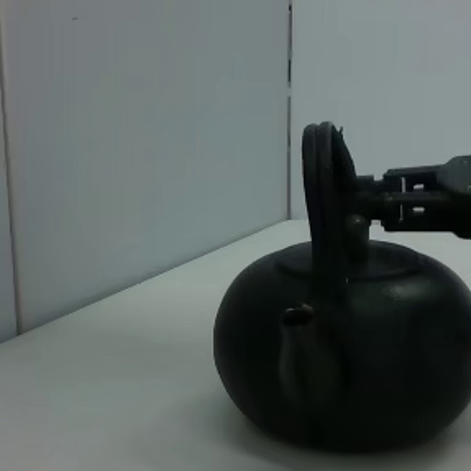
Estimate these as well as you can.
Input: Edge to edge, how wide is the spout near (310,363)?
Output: 1.1 in
